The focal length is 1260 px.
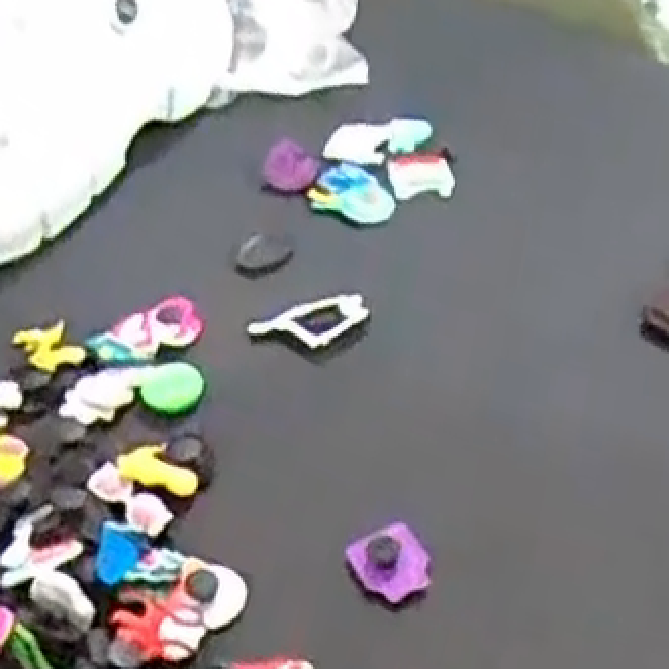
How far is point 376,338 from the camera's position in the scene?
517mm

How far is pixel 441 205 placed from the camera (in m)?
0.58

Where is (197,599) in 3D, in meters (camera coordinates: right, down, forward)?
(-0.045, 0.087, 0.421)

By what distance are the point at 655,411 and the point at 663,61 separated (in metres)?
0.26

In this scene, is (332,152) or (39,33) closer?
(39,33)

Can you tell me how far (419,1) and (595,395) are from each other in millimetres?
290

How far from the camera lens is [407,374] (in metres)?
0.51

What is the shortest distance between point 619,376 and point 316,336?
0.402 ft

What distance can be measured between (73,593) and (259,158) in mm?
270

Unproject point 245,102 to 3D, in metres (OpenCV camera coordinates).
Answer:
(-0.047, -0.123, 0.661)

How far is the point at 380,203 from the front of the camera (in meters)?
0.58

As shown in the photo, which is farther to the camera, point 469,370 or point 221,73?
point 221,73

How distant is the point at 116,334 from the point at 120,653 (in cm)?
15.8

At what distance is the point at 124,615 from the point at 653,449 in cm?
21.1

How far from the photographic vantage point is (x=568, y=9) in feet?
2.27

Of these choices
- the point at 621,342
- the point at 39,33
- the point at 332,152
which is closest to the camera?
the point at 621,342

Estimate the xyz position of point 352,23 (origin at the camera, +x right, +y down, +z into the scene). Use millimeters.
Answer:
(10, -168, 672)

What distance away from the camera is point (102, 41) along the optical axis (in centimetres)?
59.6

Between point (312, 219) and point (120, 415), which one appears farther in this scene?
point (312, 219)

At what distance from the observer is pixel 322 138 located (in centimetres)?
62.9

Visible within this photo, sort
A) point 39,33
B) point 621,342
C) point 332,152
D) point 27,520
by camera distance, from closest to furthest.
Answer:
point 27,520
point 621,342
point 39,33
point 332,152

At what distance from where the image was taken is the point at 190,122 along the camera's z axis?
0.66m

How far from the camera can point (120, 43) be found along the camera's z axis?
0.60 metres
